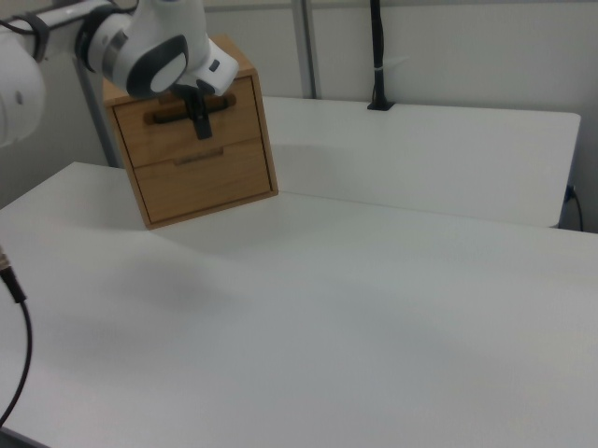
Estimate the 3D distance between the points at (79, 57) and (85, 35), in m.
0.042
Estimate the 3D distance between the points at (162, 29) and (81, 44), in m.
0.120
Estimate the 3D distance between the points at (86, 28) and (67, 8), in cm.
3.6
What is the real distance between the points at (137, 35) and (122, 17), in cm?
5.1
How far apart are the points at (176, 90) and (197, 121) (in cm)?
6.5
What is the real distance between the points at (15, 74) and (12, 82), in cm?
1.1
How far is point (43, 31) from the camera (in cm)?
74.1
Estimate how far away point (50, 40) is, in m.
0.762
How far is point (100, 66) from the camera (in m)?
0.805
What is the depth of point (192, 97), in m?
0.976
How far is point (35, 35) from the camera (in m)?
0.729
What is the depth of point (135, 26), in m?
0.780
